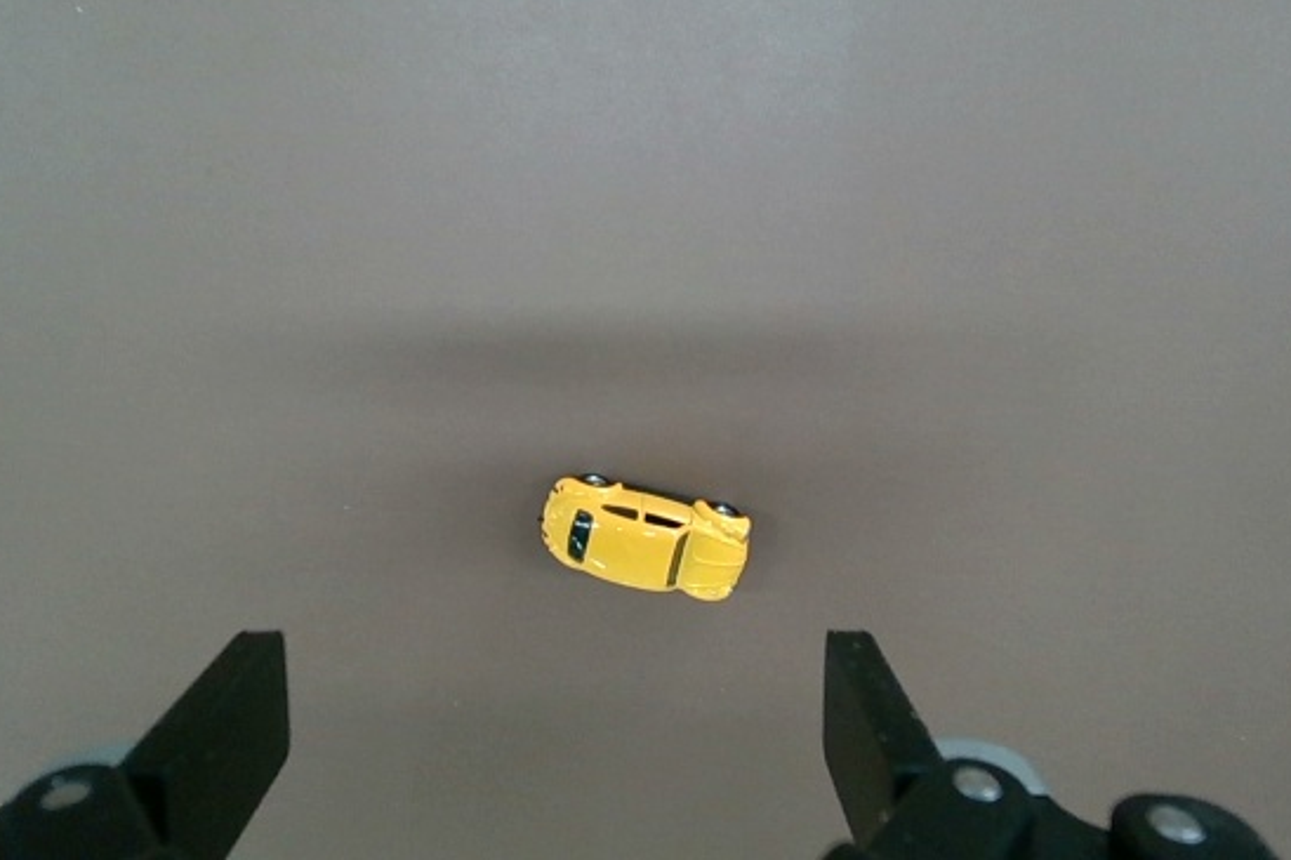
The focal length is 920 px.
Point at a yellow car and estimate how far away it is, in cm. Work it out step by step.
Pixel: (632, 536)
Edges: (543, 514), (745, 560)
Size in the image = √((745 - 543)² + (560 - 514)²) = 207 px
Actual size ≈ 10.3 cm
Distance = focal length · actual size / size in the image = 920 · 10.3 / 207 = 45.8 cm
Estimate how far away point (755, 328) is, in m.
0.463
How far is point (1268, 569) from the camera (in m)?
0.475
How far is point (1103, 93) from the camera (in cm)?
44.0
